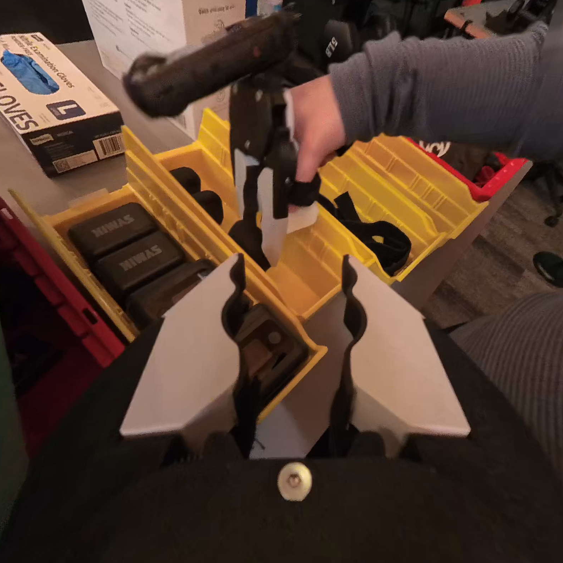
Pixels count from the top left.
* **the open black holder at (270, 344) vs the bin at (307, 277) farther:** bin
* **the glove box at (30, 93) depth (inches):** 14.7
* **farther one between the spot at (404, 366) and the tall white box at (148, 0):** tall white box at (148, 0)
